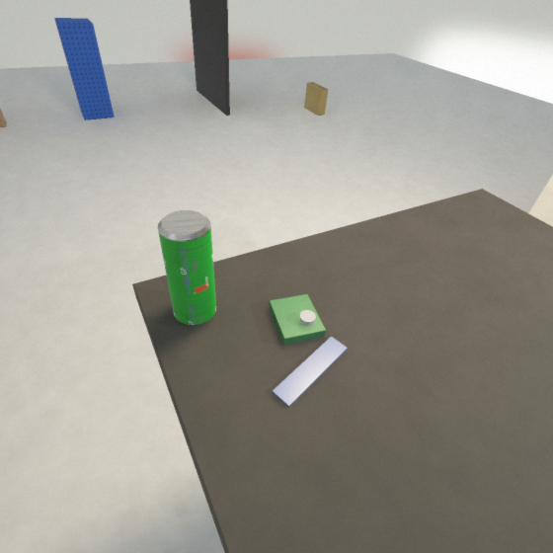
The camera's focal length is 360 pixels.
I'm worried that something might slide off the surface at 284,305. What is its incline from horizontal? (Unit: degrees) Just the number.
0
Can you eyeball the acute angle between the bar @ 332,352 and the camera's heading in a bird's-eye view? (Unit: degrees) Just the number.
40
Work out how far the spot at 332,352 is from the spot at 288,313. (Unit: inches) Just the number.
3
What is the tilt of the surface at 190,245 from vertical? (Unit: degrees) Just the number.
0
